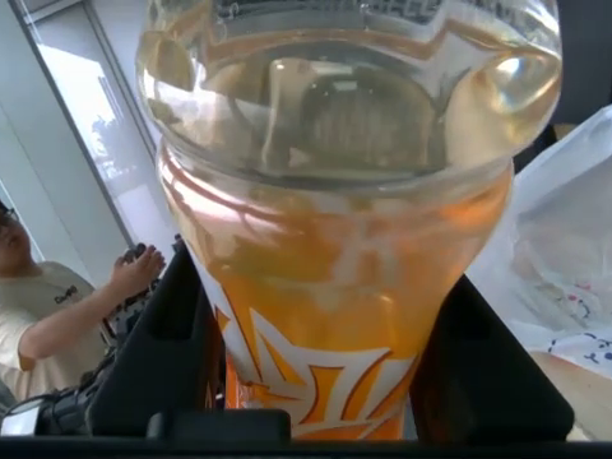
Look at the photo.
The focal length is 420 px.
Where along the depth axis is pixel (x=531, y=279), counting from the camera? Measure in millimeters.
About 449 mm
Can you tell how far pixel (x=601, y=268) is from the camera? Measure in millimeters.
About 434 mm
distance pixel (x=547, y=231) and pixel (x=587, y=157)
Measure in millimeters.
About 87 mm
